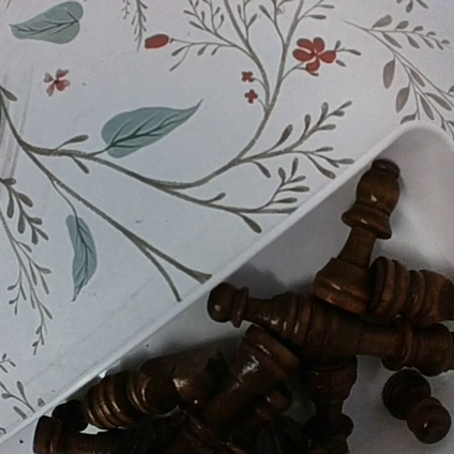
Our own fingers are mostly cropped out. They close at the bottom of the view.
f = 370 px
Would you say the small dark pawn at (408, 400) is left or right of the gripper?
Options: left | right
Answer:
right
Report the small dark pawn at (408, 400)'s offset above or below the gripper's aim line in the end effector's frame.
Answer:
0.011 m up
